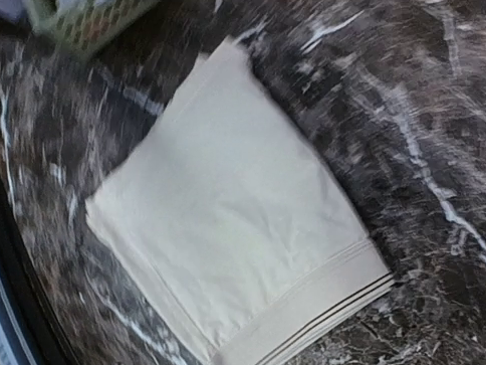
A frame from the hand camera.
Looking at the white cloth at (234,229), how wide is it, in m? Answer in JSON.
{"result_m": 0.174}

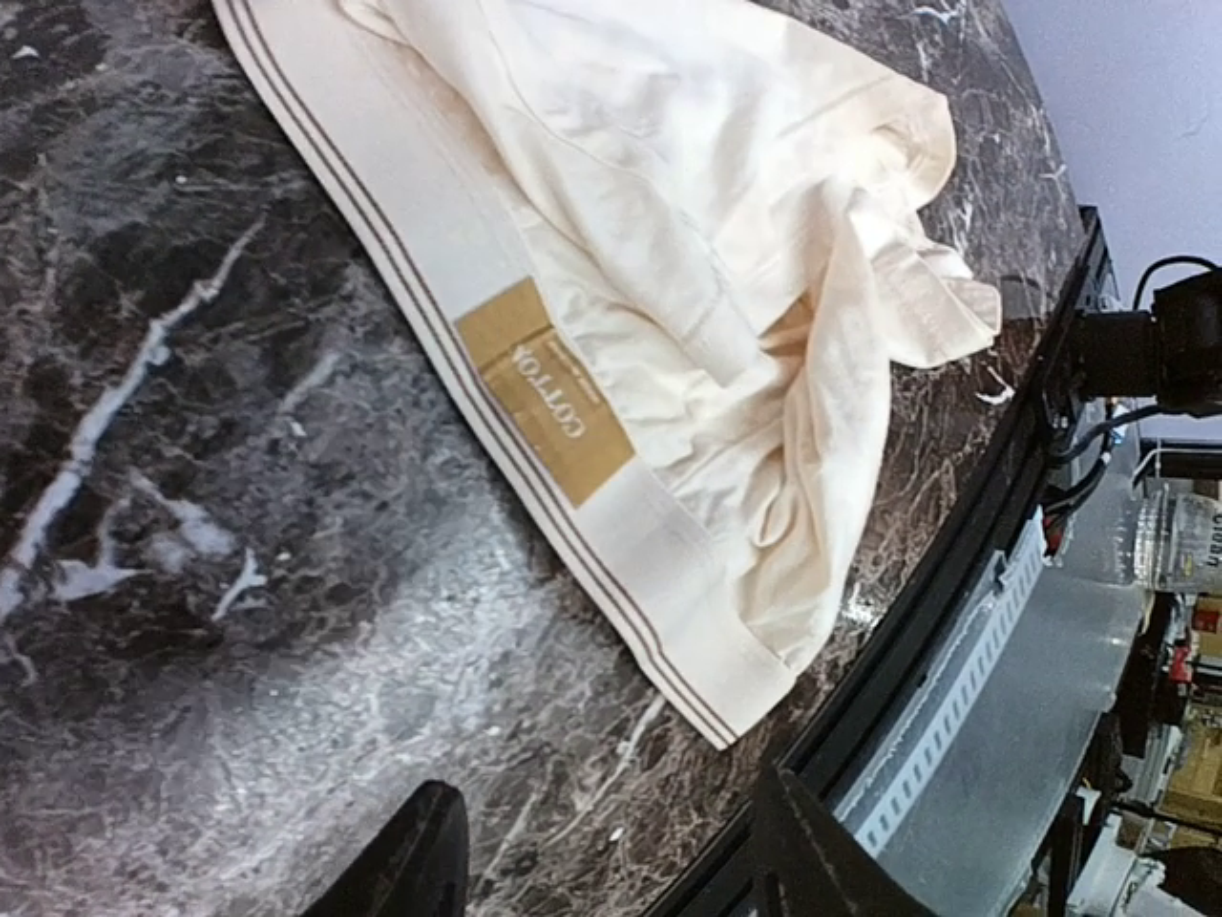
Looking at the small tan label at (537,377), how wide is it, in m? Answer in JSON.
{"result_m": 0.022}

